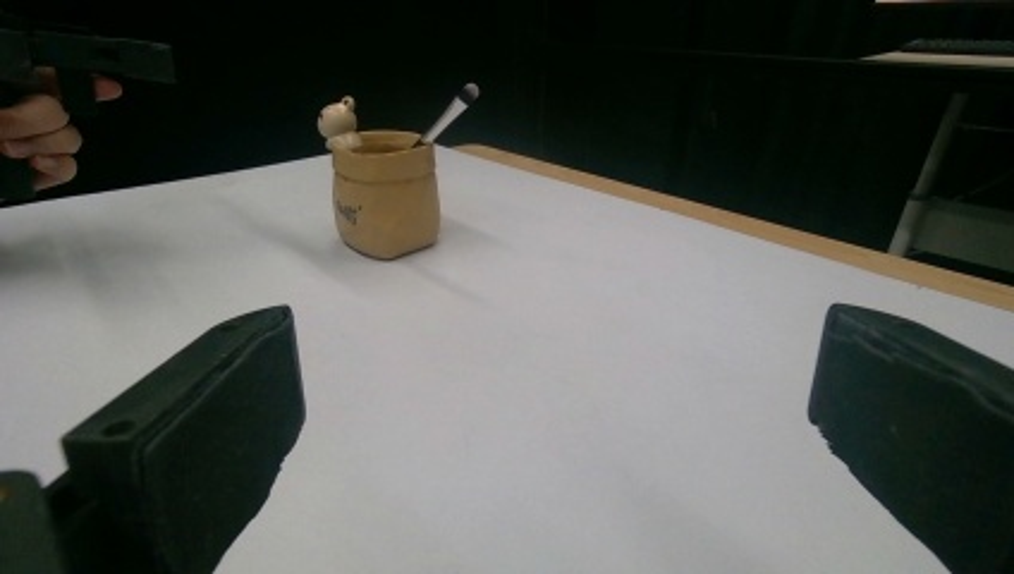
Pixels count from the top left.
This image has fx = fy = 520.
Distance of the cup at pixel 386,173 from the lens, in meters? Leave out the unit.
0.35
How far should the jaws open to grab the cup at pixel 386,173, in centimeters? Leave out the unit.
7
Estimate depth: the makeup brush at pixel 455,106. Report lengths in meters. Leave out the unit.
0.35
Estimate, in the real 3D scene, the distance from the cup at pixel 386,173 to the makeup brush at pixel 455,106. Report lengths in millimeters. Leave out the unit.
65
